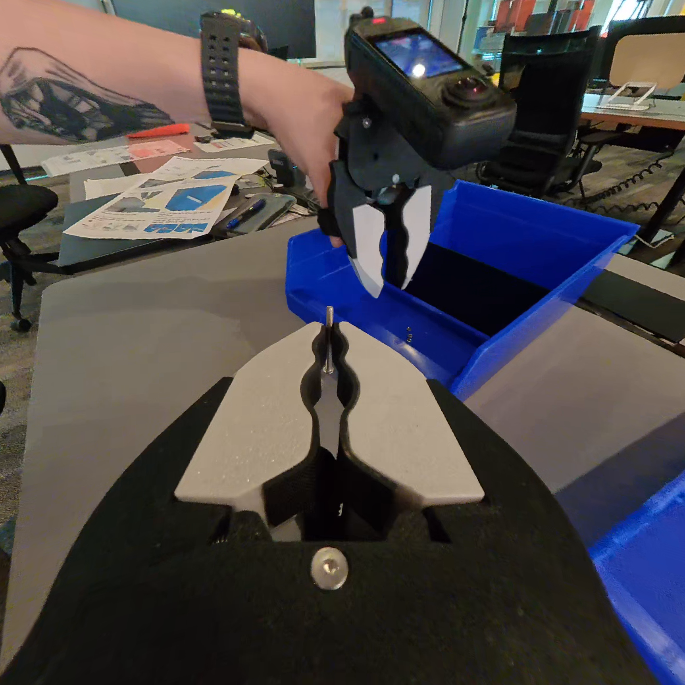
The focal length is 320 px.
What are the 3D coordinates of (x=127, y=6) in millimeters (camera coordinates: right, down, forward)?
(-1609, -2509, 2374)

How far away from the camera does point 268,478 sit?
0.07 m

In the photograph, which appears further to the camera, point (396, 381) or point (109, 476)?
point (109, 476)

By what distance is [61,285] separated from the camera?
43.6cm

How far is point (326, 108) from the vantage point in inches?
9.21

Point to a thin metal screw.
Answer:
(328,340)

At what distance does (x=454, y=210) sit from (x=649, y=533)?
0.40 meters

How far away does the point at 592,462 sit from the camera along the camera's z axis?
254 mm

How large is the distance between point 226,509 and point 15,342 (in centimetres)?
201.3

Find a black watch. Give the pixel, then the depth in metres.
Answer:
(222,74), 0.229 metres

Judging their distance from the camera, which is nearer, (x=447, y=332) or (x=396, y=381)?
(x=396, y=381)

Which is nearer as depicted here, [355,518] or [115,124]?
[355,518]

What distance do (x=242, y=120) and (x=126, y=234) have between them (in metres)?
0.47

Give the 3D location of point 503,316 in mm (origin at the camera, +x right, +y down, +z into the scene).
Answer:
(160, -25, 328)

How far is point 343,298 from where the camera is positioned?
1.312 ft

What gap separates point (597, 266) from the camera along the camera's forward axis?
1.011ft

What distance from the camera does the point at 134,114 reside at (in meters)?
0.24

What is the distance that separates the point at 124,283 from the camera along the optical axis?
0.44m

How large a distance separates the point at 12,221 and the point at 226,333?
172.7cm
